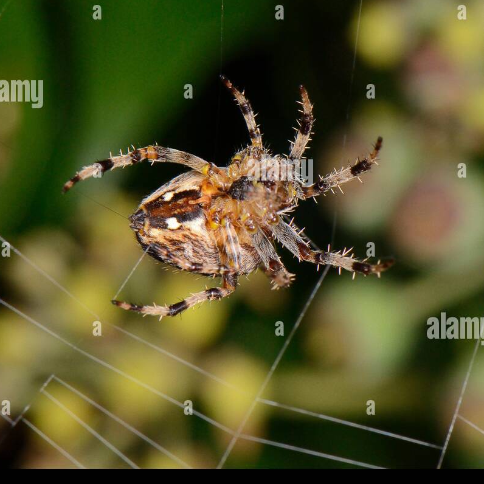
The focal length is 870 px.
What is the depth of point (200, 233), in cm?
6.5
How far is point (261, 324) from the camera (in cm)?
7.0
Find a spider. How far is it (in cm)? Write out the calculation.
Pixel: (231, 211)
Edges: (63, 190), (376, 162)
Size in the image = √((376 - 63)² + (190 - 162)²) = 314 px
Actual size ≈ 2.4 cm
Depth = focal length × actual size / size in the image = 870 × 2.4 / 314 = 6.6 cm
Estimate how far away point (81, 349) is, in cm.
5.9
